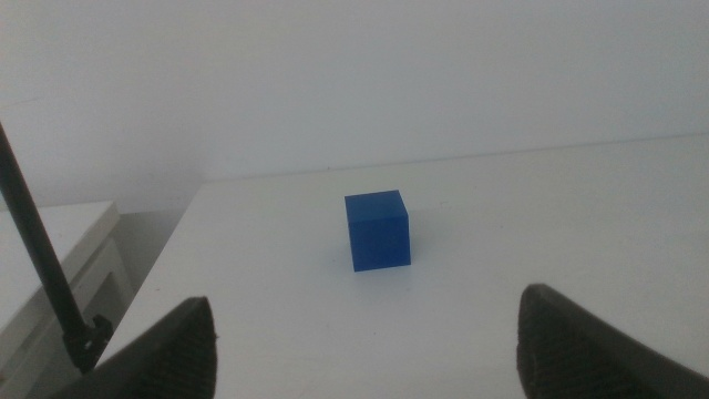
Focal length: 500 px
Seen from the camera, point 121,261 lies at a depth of 63.5cm.
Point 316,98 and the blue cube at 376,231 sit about 24.4cm from each other.
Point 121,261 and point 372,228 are 38.1cm apart.
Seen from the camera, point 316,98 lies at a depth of 60.1cm.
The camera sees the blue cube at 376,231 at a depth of 41.9cm.
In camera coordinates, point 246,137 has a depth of 62.2cm.
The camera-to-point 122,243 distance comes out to 68.2cm.
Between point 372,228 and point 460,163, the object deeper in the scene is point 460,163.
